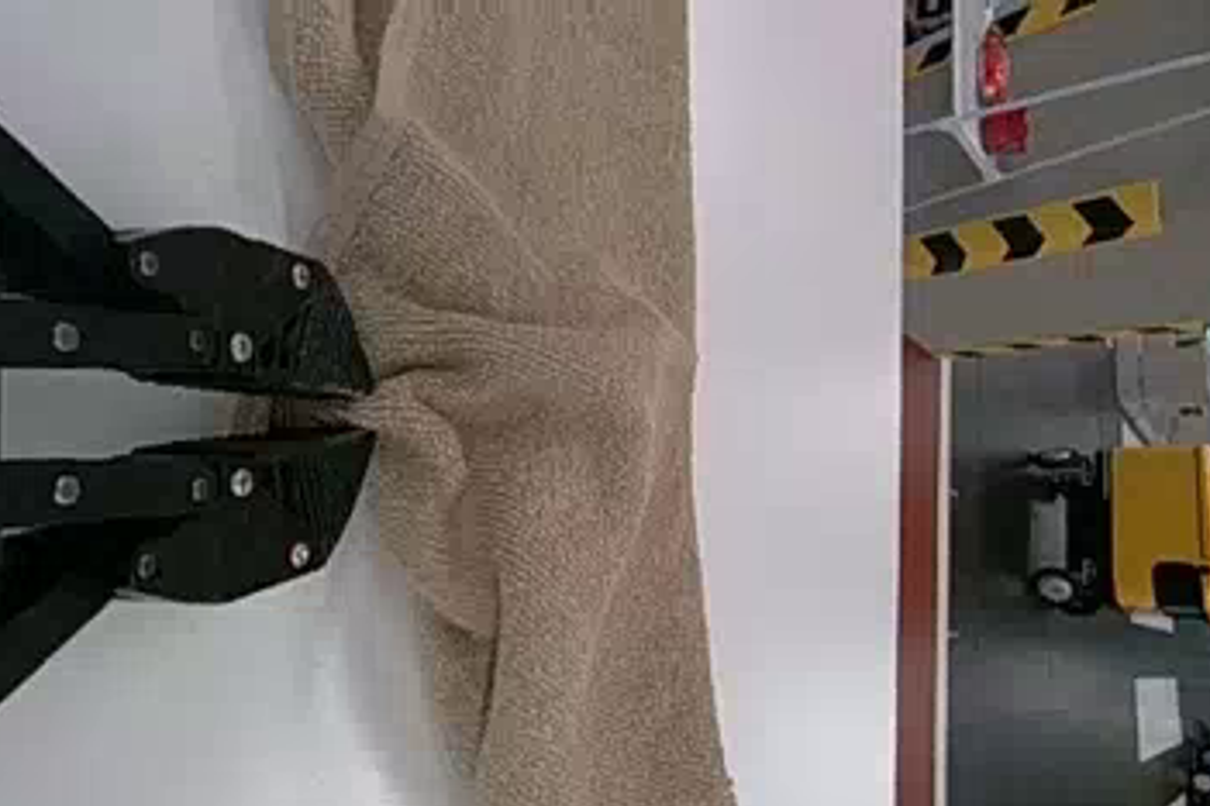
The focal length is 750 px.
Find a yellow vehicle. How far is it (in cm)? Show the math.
Location: (1170, 518)
Opposite edges: (1130, 450), (1135, 612)
Size in the image = √((1135 − 1130)² + (612 − 450)²) = 162 px
True size ≈ 71.9 cm
Depth = focal length × true size / size in the image = 750 × 71.9 / 162 = 332.9 cm
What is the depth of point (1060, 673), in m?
3.836
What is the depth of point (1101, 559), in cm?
339.2
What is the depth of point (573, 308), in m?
0.268
